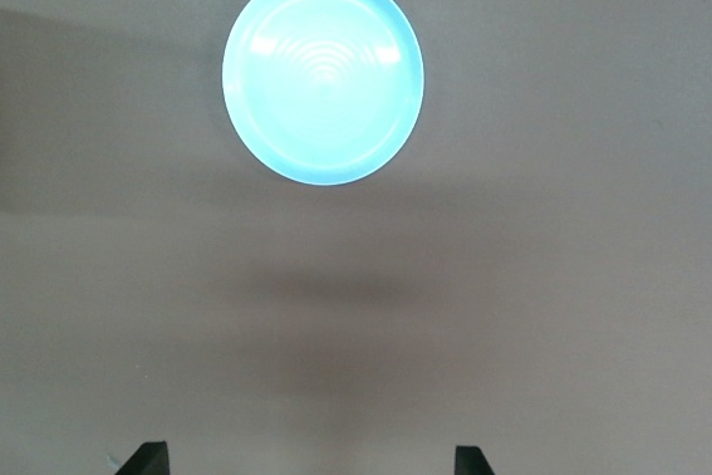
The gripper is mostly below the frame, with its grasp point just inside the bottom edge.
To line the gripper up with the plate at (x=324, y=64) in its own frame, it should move 1 centimeter to the left and 23 centimeters up.
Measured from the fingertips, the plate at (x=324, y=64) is 39 centimeters away.
